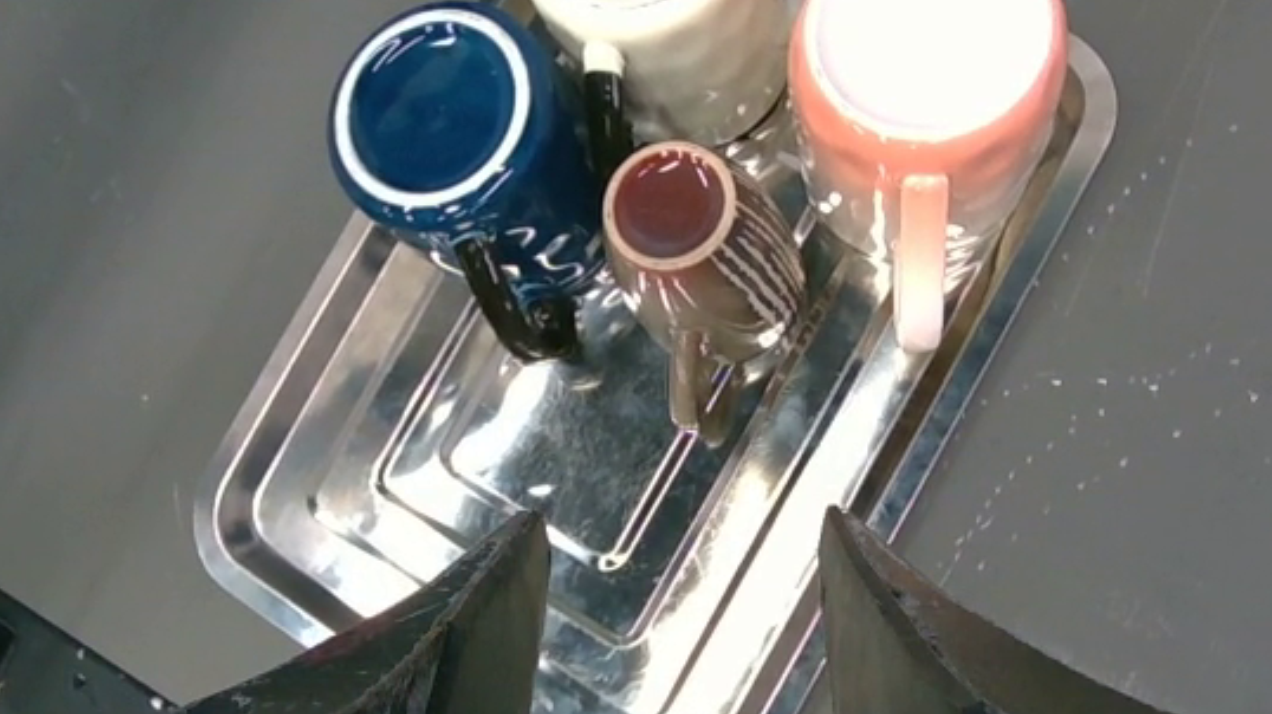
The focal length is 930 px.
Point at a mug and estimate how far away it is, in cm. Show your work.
Location: (457, 145)
Edge pixels: (362, 43), (598, 265)
Span in pixels = sqrt((598 - 362)^2 + (265 - 43)^2) = 324 px
Physical span ≈ 11.2 cm
Distance = focal length * physical span / span in pixels = 930 * 11.2 / 324 = 32.1 cm
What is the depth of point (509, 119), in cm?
29.8
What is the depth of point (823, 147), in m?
0.29
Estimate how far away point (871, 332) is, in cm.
35.2
